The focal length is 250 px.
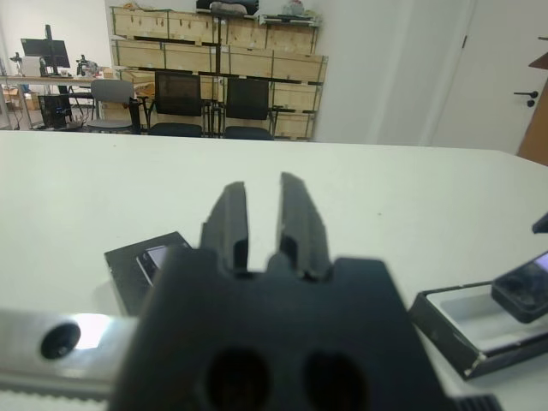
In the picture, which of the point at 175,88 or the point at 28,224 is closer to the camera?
the point at 28,224

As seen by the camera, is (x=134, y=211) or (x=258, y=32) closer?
(x=134, y=211)

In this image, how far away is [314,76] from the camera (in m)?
2.59

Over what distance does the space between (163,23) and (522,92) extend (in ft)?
8.89

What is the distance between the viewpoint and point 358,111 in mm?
2445

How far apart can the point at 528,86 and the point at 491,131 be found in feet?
0.99

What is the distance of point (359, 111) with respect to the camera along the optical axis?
243.6 cm

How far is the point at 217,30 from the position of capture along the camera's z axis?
7.604 feet

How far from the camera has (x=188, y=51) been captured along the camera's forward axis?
2.34 meters

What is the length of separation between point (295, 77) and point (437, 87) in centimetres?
125.7

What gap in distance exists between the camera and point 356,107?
8.017 ft

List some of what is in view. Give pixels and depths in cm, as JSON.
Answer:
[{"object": "white tabletop", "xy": [385, 192], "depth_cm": 41.9}, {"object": "thin flat dark rectangular lid", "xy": [140, 266], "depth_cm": 18.9}, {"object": "shallow black rectangular box", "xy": [461, 330], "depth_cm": 15.9}]

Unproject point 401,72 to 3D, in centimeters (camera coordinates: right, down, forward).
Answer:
(115.9, -112.0, 208.2)

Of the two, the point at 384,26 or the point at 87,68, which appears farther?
the point at 87,68

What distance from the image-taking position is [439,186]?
457mm

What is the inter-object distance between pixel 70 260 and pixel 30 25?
4135 millimetres

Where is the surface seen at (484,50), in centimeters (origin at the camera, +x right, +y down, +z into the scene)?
(147.2, -103.3, 160.9)

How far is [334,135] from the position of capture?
270.0 cm
